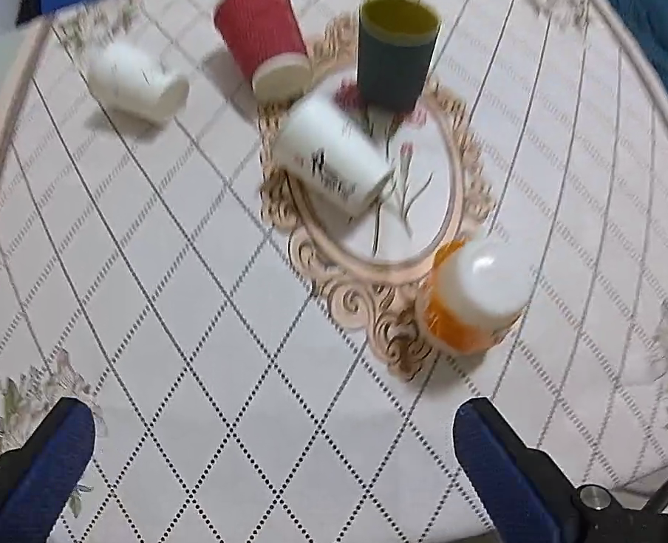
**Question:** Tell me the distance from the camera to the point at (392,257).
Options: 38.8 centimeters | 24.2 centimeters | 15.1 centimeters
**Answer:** 38.8 centimeters

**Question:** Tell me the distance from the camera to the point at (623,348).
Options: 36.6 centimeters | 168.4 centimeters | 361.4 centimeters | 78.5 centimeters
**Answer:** 36.6 centimeters

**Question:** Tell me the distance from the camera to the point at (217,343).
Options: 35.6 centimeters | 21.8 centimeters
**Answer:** 35.6 centimeters

